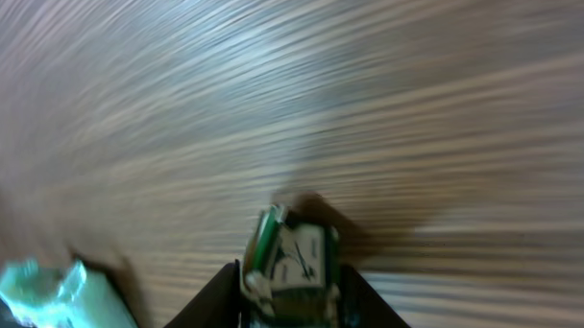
For this image, determine the depth of the surface at <544, 123>.
A. 1.2 inches
B. 5.3 inches
C. 2.5 inches
C
Estimate the distance between the camera and the surface at <491, 241>.
A. 6.8 inches
B. 3.1 inches
C. 4.6 inches
B
Is the surface at <334, 143> less than 6.2 inches out from the lens?
A. No
B. Yes
B
